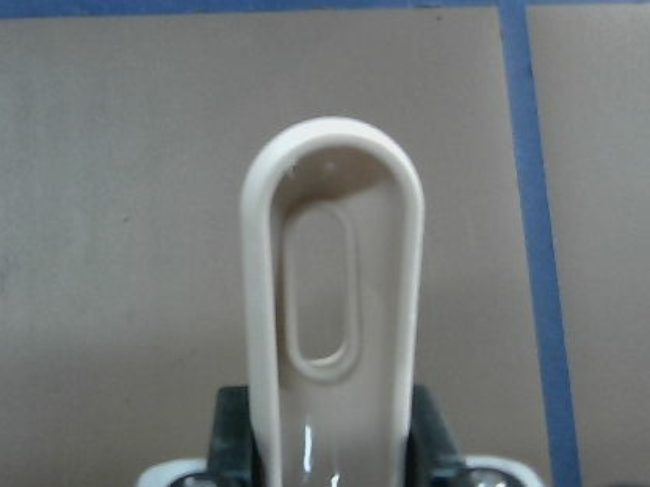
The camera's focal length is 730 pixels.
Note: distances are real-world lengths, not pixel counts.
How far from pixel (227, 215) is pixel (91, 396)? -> about 7.1 centimeters
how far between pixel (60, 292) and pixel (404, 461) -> about 13.0 centimeters
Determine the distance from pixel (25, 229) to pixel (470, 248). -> about 14.5 centimeters
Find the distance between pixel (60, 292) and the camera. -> about 22.6 centimeters
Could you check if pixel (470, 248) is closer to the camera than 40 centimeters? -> yep
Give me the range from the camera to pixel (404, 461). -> about 14.5 centimeters
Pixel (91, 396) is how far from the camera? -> about 22.4 centimeters
